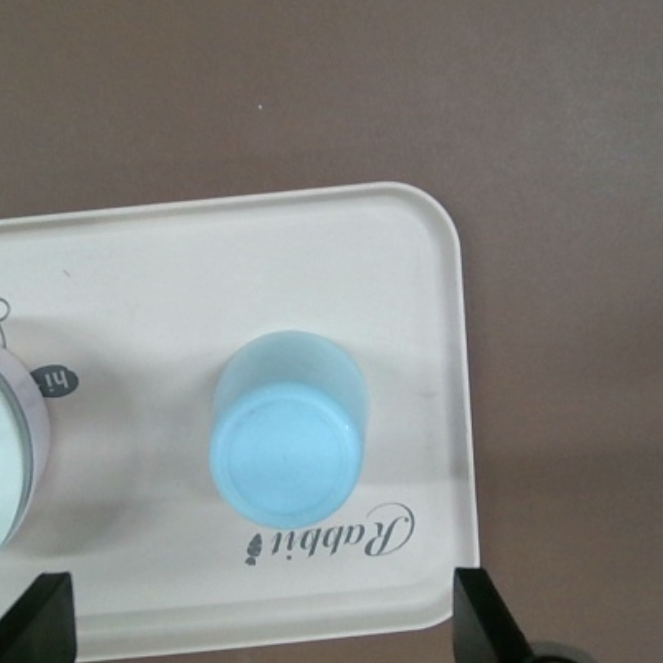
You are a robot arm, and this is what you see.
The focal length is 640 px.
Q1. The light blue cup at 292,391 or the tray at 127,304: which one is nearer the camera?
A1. The light blue cup.

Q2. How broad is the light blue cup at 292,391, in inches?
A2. 2.1 inches.

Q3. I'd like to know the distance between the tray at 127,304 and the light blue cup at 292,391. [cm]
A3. 11.6 centimeters.

